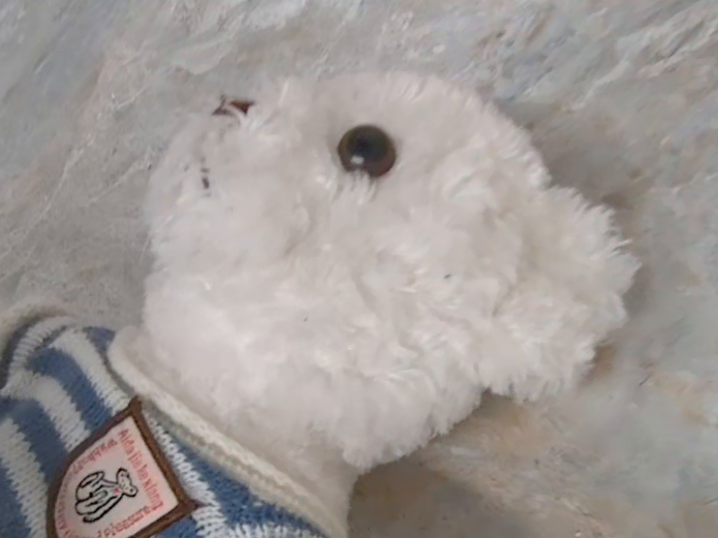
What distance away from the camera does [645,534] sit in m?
0.195

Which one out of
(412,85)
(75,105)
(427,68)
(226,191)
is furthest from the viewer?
(75,105)

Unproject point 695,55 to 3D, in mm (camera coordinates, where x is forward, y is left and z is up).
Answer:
(277, -121, 68)

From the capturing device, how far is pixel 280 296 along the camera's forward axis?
0.187 m

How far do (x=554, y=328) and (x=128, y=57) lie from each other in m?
0.334

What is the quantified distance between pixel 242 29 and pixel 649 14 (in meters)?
0.207

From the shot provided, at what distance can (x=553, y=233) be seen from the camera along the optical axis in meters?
0.203

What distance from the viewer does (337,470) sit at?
191 mm

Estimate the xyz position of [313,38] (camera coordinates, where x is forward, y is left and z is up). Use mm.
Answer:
(375, 24, 102)

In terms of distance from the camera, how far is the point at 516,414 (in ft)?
0.753

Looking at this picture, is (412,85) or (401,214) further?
(412,85)

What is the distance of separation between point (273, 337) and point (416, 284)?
0.133ft

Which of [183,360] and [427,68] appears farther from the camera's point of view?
[427,68]

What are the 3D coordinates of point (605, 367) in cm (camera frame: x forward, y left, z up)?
(22.7, -7.9, -3.1)

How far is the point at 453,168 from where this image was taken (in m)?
0.196

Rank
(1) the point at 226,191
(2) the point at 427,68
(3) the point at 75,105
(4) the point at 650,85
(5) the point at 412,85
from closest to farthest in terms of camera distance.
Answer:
(1) the point at 226,191
(5) the point at 412,85
(4) the point at 650,85
(2) the point at 427,68
(3) the point at 75,105

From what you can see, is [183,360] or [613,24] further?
[613,24]

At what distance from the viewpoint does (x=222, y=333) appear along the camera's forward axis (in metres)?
0.187

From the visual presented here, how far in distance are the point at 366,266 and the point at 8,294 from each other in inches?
10.46

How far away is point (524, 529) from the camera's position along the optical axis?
0.685ft

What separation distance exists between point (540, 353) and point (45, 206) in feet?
1.016

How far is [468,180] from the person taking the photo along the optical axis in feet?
0.636

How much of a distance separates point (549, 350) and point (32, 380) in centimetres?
15.2
